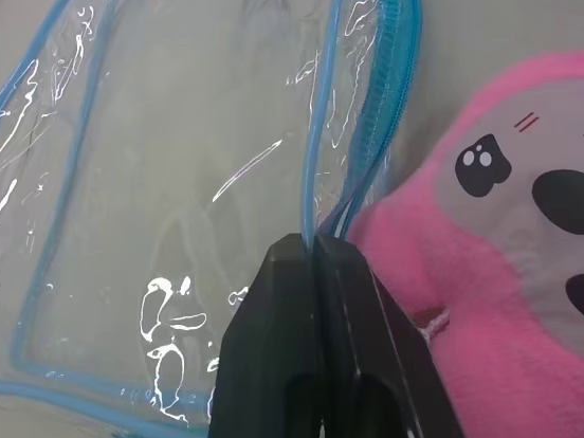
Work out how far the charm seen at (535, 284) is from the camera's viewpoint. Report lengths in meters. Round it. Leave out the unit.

0.09

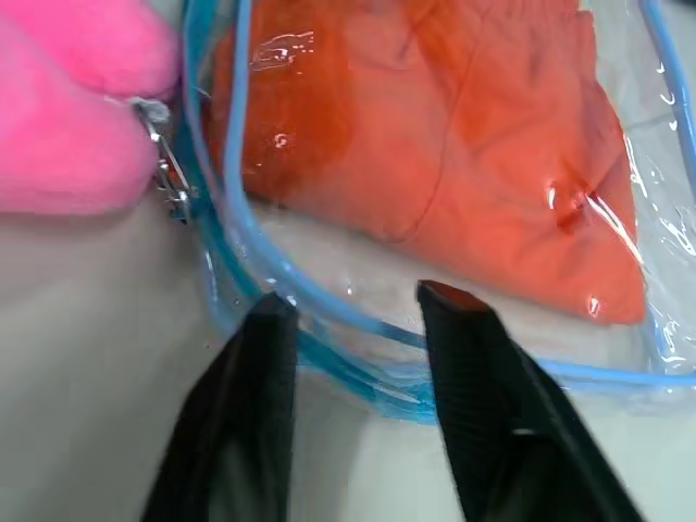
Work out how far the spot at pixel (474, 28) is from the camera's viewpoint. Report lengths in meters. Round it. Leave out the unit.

0.15

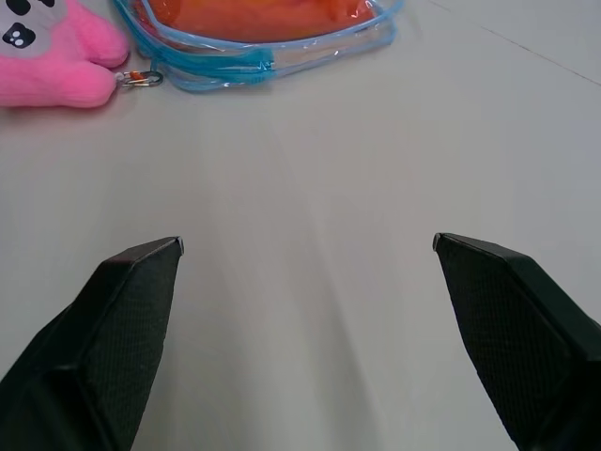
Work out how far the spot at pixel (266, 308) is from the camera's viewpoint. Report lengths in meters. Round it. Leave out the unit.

0.16

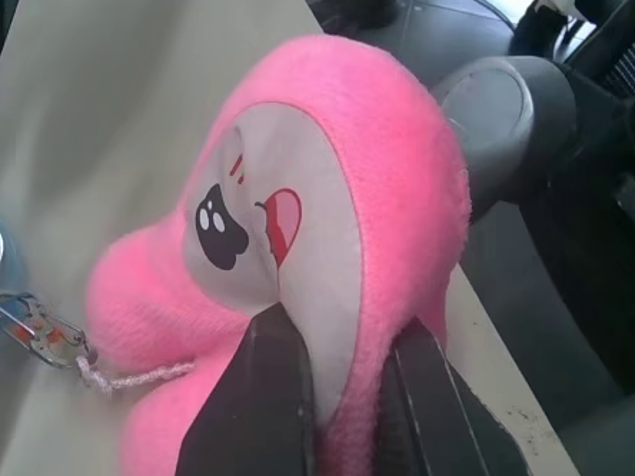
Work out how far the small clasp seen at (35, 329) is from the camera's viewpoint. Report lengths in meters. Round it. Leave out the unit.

0.14

